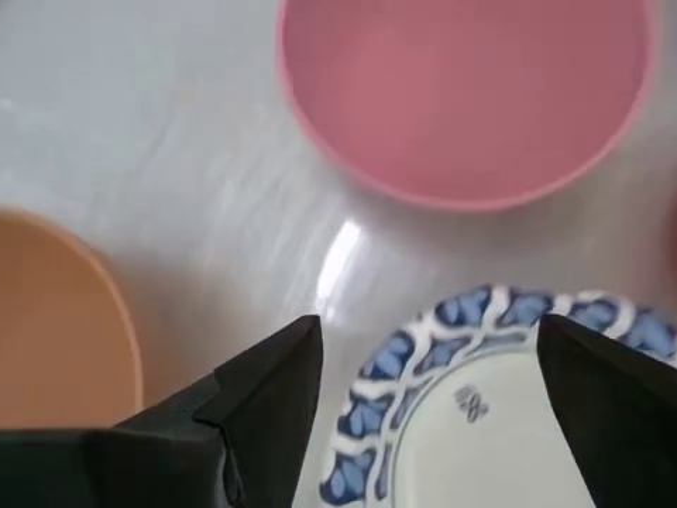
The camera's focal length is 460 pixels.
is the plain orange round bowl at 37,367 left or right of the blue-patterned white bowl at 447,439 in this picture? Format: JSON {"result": "left"}
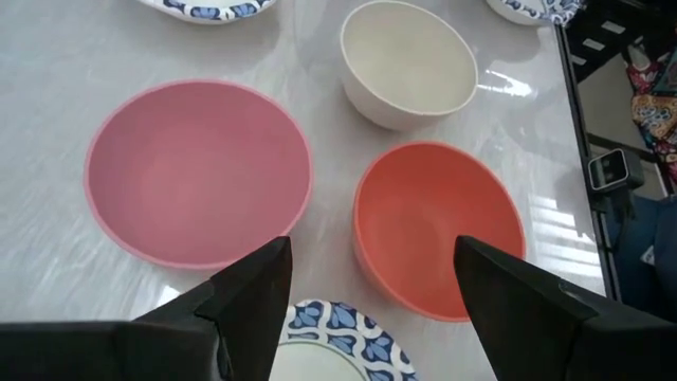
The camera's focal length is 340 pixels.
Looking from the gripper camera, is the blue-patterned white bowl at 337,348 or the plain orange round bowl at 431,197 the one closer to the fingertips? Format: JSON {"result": "blue-patterned white bowl"}
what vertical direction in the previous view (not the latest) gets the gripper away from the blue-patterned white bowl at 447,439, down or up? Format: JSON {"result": "up"}
